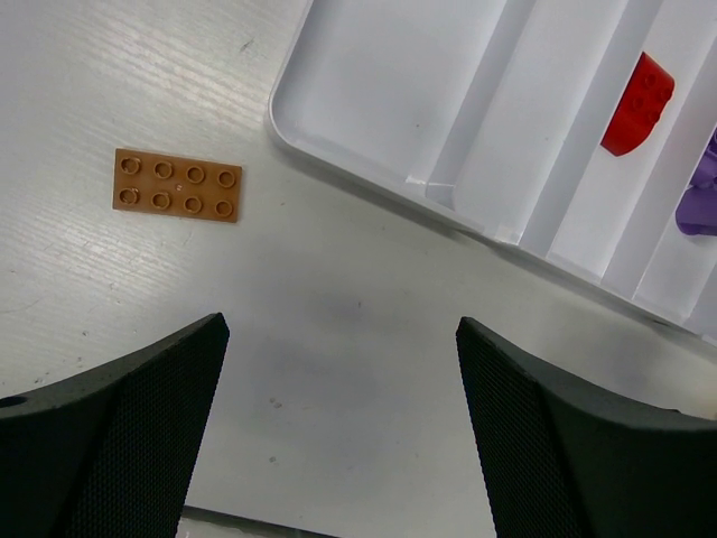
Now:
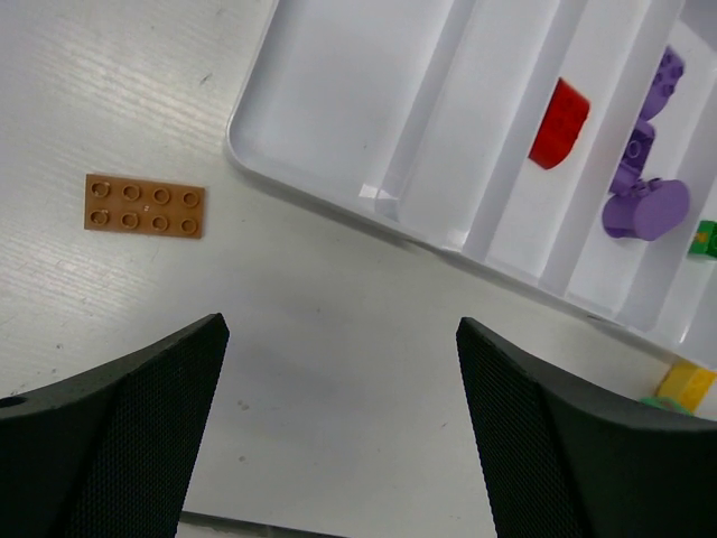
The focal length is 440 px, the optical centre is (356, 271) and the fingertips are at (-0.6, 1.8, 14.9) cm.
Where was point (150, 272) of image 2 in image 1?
[182, 258]
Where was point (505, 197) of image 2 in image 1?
[573, 186]
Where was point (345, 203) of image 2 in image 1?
[394, 187]
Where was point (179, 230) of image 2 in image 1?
[214, 212]
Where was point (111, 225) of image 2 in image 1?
[141, 205]
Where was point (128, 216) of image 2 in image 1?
[159, 196]
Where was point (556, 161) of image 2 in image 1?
[630, 147]
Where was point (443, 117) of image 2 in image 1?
[505, 96]
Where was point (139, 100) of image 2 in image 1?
[174, 68]
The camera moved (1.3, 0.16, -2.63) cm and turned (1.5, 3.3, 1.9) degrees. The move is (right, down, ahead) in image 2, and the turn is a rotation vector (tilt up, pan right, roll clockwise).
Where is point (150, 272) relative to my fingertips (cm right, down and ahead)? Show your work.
Same point in image 1: (182, 258)
Lens distortion: small
Without the rotation = (182, 258) rotated by (-1.5, -3.3, -1.9) degrees = (152, 276)
Disparity in y = 276 - 272 = 4 px, too small to triangulate
Estimated depth ≈ 26.8 cm
Right of the camera ≈ -12.7 cm
Down from the camera ≈ 0.1 cm
From the fingertips = (right, down, depth) - fingertips = (-12.7, 0.1, 26.8) - (-0.6, 1.8, 14.9) = (-12.1, -1.7, 11.9) cm
Between the fingers? no
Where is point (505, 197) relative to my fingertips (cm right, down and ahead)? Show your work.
Same point in image 1: (573, 186)
Lens distortion: small
Without the rotation = (573, 186) rotated by (-1.5, -3.3, -1.9) degrees = (539, 193)
Disparity in x = 539 - 505 = 34 px
Pixels from centre = 539 - 356 = 183 px
Depth = (focal length * move right - pixels from centre * move ahead) / disparity = (440 * 1.3 - 183 * (-2.63)) / 34 = (572 - (-481.29)) / 34 = 1053.29 / 34 = 31.0 cm
Right of the camera = (x - centre x) * depth / focal length = (505 - 356) * 31.0 / 440 = 10.5 cm
Down from the camera = (y - centre y) * depth / focal length = (197 - 271) * 31.0 / 440 = -5.2 cm
From the fingertips = (right, down, depth) - fingertips = (10.5, -5.2, 31.0) - (-0.6, 1.8, 14.9) = (11.1, -7.0, 16.1) cm
Between the fingers? no
